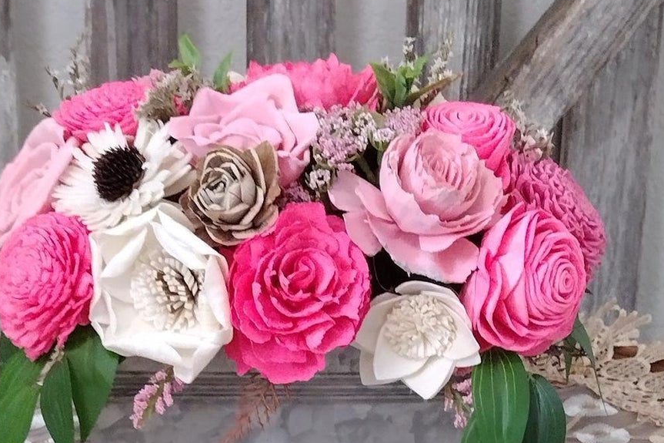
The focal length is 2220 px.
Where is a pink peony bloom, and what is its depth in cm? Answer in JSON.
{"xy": [295, 295], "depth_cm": 122.2}
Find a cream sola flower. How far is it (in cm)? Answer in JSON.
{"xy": [161, 293], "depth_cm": 123.4}
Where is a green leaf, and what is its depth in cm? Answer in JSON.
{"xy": [11, 414], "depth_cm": 128.8}
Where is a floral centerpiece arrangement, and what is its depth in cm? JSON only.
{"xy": [291, 251], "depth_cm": 122.7}
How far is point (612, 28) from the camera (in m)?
1.75
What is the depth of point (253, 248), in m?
1.23
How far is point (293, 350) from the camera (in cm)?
123.4
